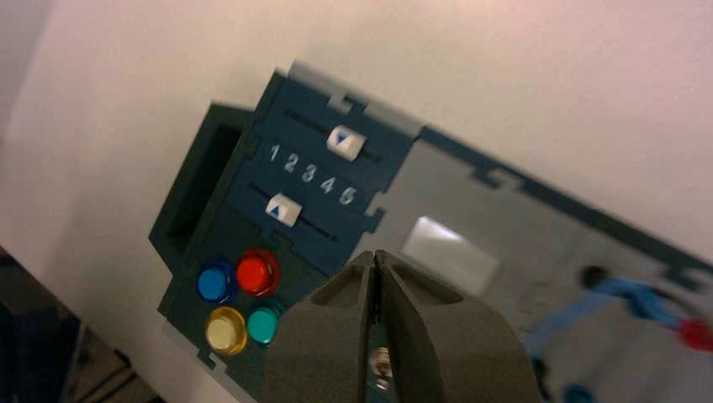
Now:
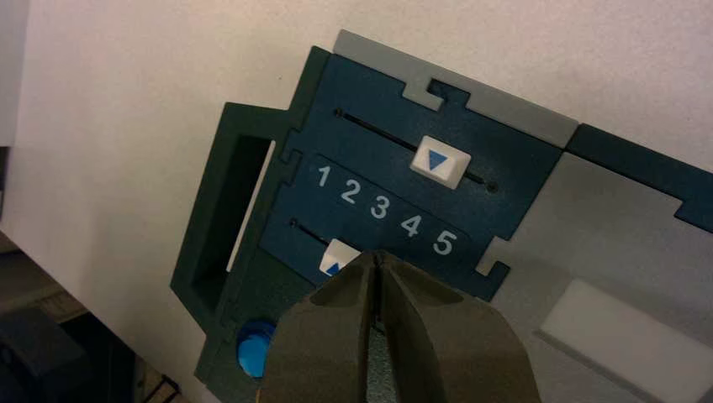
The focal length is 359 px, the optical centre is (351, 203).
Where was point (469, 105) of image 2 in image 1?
[364, 112]
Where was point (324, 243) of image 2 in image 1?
[271, 197]
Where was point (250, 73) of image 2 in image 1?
[230, 93]
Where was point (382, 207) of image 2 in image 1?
[311, 173]
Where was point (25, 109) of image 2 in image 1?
[22, 108]
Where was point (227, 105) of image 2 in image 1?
[212, 105]
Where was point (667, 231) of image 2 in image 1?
[467, 185]
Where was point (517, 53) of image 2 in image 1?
[417, 93]
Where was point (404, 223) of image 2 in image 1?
[324, 184]
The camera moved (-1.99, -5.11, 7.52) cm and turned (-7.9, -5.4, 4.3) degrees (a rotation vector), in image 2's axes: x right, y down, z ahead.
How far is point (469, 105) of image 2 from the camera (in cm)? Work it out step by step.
Match in image 1: (364, 112)
Lens distortion: small
With the camera's turn undone = (364, 112) rotated by (7.9, 5.4, -4.3) degrees = (390, 54)
Disparity in x = 390 - 469 = -79 px
Pixels from centre = 390 - 351 = 39 px
Depth = (focal length * move right - pixels from centre * move ahead) / disparity = (359 * (-1.99) - 39 * 7.52) / (-79) = (-714.41 - 293.28) / (-79) = -1007.69 / (-79) = 12.8 cm
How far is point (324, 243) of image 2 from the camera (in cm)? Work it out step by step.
Match in image 1: (271, 197)
Lens distortion: small
With the camera's turn undone = (271, 197) rotated by (7.9, 5.4, -4.3) degrees = (303, 152)
Disparity in y = 152 - 243 = -91 px
Pixels from centre = 152 - 203 = -51 px
Depth = (focal length * move down - pixels from centre * move ahead) / disparity = (359 * (-5.11) - (-51) * 7.52) / (-91) = (-1834.49 - (-383.52)) / (-91) = -1450.97 / (-91) = 15.9 cm
